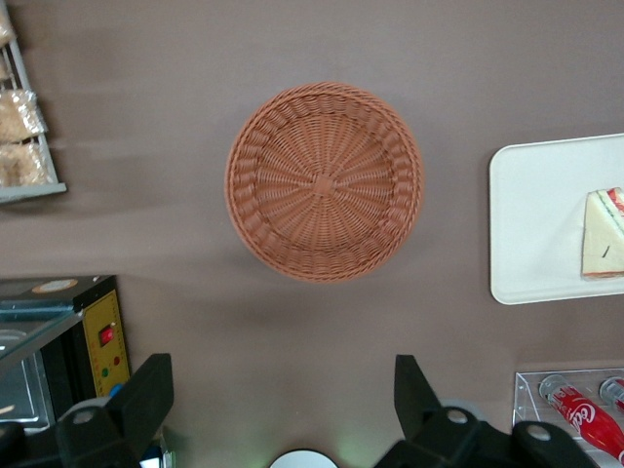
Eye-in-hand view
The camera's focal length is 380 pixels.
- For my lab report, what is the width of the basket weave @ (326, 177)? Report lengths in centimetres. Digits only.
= 29.1
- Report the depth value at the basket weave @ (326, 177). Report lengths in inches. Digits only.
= 23.4
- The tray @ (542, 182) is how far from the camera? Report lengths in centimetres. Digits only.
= 60.5
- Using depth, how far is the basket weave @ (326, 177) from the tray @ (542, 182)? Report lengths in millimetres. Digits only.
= 349
